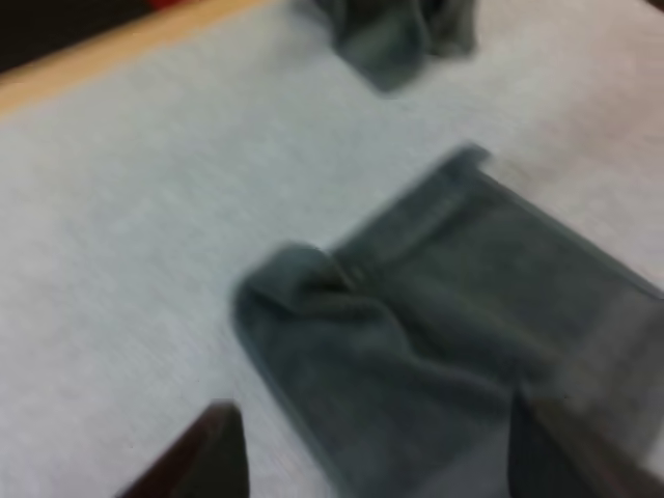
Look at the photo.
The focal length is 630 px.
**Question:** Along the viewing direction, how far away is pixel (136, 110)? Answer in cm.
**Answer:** Pixel (136, 110) sits about 49 centimeters away.

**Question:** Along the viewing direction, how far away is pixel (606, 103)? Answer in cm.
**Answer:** Pixel (606, 103) sits about 54 centimeters away.

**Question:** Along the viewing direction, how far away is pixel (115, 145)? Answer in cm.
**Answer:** Pixel (115, 145) sits about 47 centimeters away.

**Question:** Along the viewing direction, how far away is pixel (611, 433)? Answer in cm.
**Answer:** Pixel (611, 433) sits about 39 centimeters away.

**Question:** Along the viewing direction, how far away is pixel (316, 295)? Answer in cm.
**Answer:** Pixel (316, 295) sits about 42 centimeters away.

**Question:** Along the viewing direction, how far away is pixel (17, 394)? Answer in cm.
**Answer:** Pixel (17, 394) sits about 37 centimeters away.

